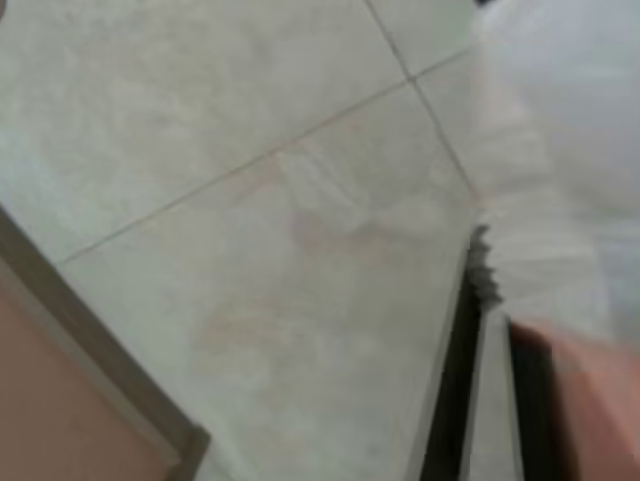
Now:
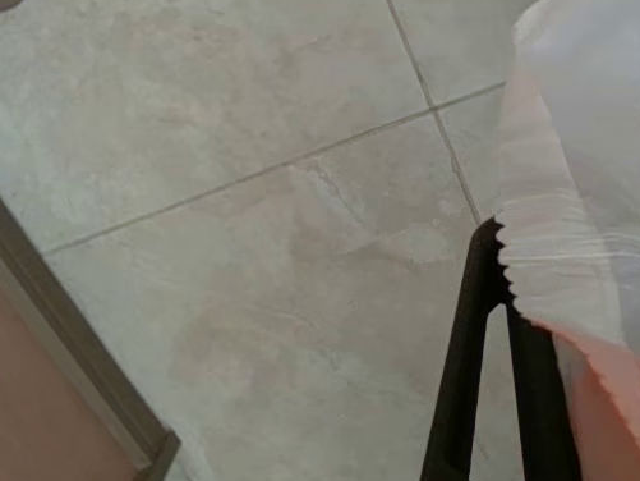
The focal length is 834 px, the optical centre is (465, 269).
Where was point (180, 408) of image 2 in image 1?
[206, 403]
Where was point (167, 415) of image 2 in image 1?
[194, 411]
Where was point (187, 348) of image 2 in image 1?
[204, 344]
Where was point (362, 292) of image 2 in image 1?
[365, 270]
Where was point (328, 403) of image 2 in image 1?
[348, 384]
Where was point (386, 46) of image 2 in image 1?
[356, 21]
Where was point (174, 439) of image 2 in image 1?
[203, 434]
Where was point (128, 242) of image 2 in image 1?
[134, 245]
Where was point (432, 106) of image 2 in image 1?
[409, 76]
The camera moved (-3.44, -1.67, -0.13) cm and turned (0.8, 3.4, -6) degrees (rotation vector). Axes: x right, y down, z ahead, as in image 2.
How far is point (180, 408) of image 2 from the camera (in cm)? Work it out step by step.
In image 1: (206, 403)
Lens distortion: small
With the camera's turn undone = (206, 403) rotated by (-0.8, -3.4, 6) degrees = (136, 387)
Disparity in x = 136 - 180 = -44 px
Pixels from centre = 136 - 465 = -329 px
Depth = (focal length * move right - pixels from centre * move ahead) / disparity = (834 * (-3.44) - (-329) * (-0.13)) / (-44) = (-2868.96 - 42.77) / (-44) = -2911.73 / (-44) = 66.2 cm
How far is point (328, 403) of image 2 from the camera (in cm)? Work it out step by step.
In image 1: (348, 384)
Lens distortion: small
With the camera's turn undone = (348, 384) rotated by (-0.8, -3.4, 6) degrees = (285, 382)
Disparity in x = 285 - 328 = -43 px
Pixels from centre = 285 - 465 = -180 px
Depth = (focal length * move right - pixels from centre * move ahead) / disparity = (834 * (-3.44) - (-180) * (-0.13)) / (-43) = (-2868.96 - 23.4) / (-43) = -2892.36 / (-43) = 67.3 cm
